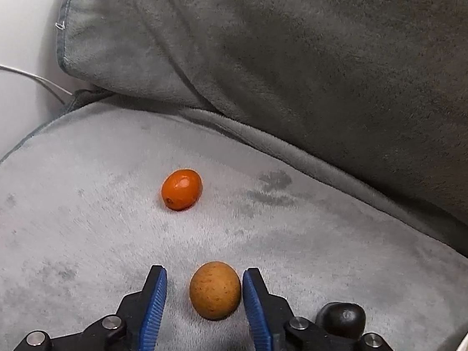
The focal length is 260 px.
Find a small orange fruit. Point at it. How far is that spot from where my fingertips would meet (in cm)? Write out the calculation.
Where the fingertips would meet: at (204, 279), depth: about 12.9 cm
Small orange fruit: at (182, 189), depth: about 16.0 cm
Ahead = object depth - fingertip depth = 16.0 - 12.9 = 3.1 cm
Right of the fingertips: about -1.3 cm
Down from the fingertips: about -4.9 cm
Total distance = sqrt(ahead^2 + right^2 + down^2) = sqrt(3.1^2 + (-1.3)^2 + (-4.9)^2) = 5.9 cm
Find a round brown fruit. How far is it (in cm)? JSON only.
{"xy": [215, 290], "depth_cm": 11.2}
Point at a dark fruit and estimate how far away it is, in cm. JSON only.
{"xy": [342, 319], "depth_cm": 9.2}
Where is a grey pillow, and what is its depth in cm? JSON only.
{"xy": [284, 51], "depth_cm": 12.9}
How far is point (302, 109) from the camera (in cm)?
15.6
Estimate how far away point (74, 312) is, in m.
0.13
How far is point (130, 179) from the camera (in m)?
0.19
